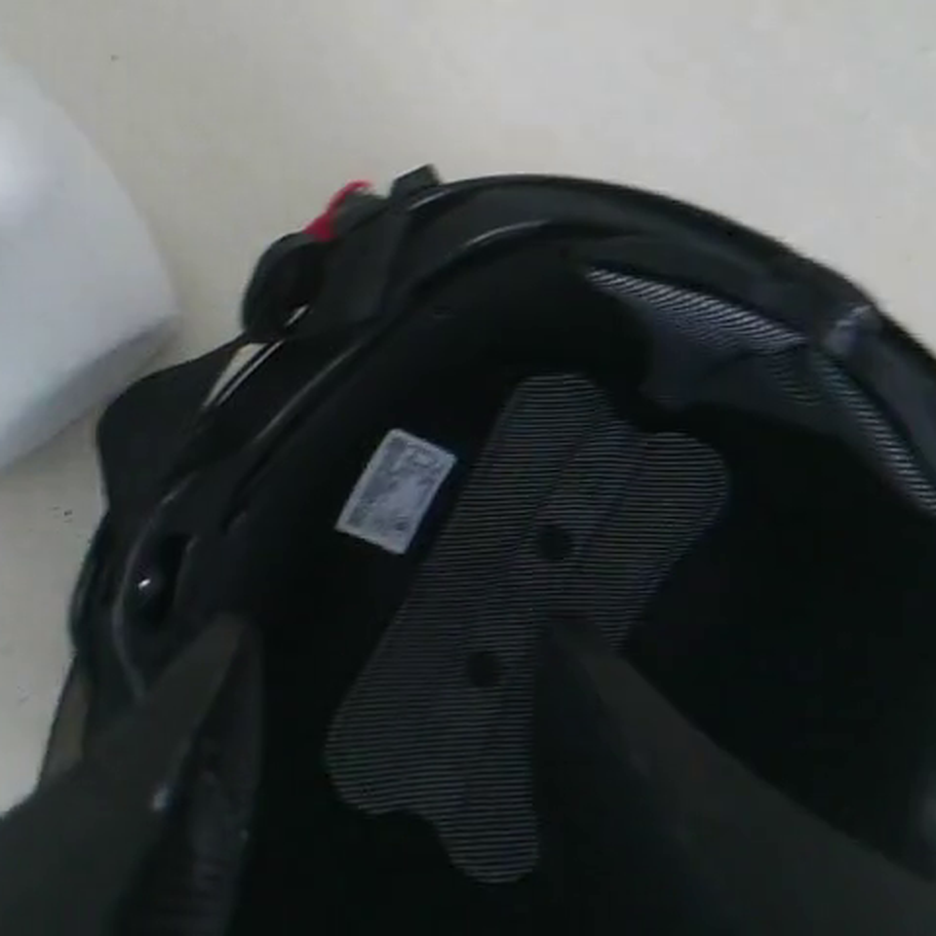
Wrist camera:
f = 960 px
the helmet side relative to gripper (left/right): Right
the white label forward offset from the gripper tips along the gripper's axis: 19 cm
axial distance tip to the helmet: 17 cm
